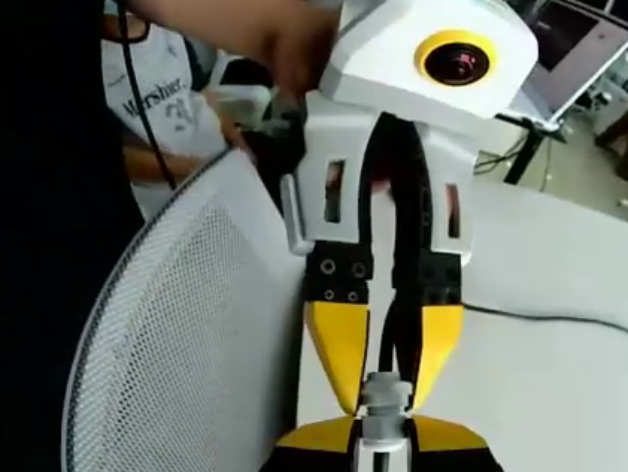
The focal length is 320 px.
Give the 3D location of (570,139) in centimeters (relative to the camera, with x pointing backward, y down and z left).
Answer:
(-228.4, -106.1, -248.4)

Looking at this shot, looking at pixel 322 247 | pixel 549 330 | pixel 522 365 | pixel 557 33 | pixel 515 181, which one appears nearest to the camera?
pixel 322 247

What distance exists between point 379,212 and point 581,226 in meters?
0.416

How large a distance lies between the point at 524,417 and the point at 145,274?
382 mm

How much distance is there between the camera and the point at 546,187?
1.682m

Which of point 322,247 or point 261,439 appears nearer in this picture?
point 322,247

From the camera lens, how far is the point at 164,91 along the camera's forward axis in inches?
24.32

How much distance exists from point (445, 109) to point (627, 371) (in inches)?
19.63

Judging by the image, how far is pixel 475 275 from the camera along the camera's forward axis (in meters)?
0.362

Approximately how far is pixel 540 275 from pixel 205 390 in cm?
44.6

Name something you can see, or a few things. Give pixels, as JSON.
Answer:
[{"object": "cable gland", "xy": [385, 411]}]

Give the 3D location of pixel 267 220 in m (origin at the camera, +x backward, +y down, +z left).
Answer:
(-0.308, -0.016, 0.046)

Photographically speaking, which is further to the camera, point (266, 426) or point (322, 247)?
point (266, 426)

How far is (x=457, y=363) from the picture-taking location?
290 millimetres

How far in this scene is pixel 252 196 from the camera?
0.284m

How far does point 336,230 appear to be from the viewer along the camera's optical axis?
118mm

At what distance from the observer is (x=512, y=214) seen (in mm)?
442

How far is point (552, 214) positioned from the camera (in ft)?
1.491
